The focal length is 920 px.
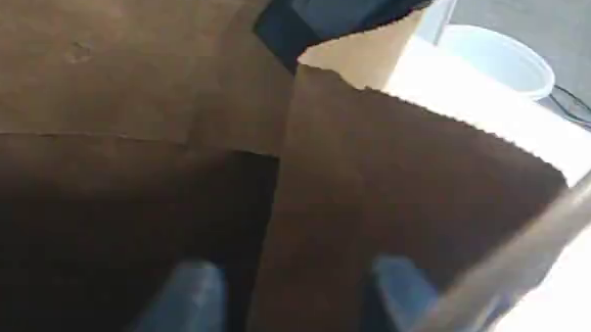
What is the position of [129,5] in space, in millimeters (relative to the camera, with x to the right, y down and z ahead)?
(-50, -48, 274)

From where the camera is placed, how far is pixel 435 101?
767 millimetres

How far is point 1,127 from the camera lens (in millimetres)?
283

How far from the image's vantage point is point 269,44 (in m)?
0.28

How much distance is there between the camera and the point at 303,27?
270 mm

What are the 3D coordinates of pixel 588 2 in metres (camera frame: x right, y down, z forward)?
(1.084, -0.607, 3.411)

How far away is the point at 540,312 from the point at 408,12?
14.50 inches

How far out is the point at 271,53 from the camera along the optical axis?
285 mm

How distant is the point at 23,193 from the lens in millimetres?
298

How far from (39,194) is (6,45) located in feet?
0.18

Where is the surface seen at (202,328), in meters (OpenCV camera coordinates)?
(-0.010, 0.017, 0.097)

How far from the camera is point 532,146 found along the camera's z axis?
29.39 inches

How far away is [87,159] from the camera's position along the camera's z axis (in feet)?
0.97

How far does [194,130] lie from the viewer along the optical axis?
0.30 m
